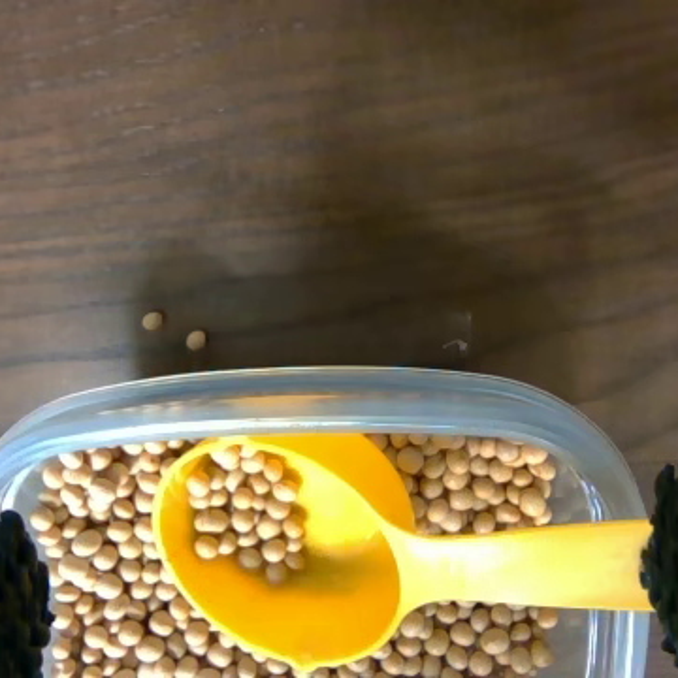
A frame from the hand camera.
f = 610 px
* **tool tip to the yellow scoop along axis:** 4.6 cm
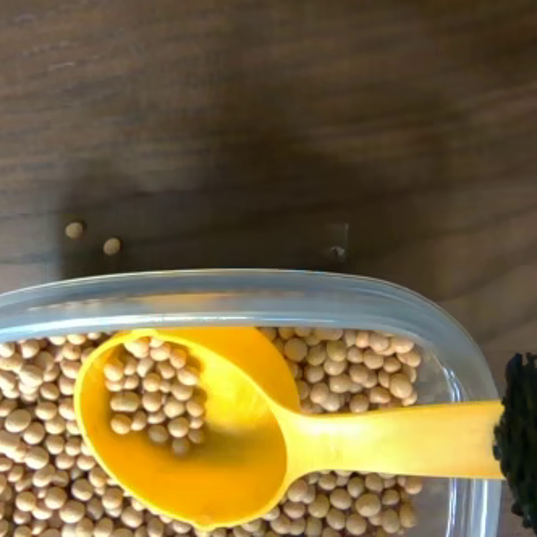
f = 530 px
* **tool tip to the yellow scoop along axis:** 4.6 cm
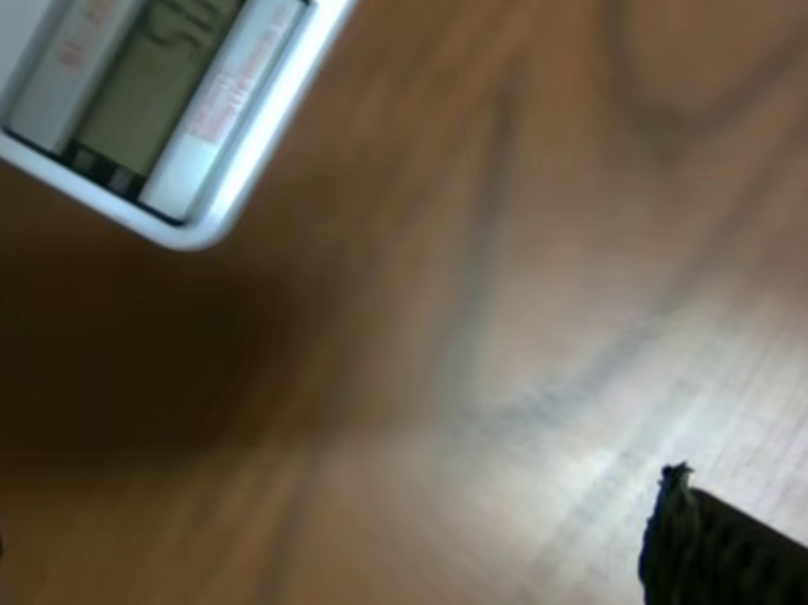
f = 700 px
* **tool tip to the white scale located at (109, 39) along axis:** 11.2 cm
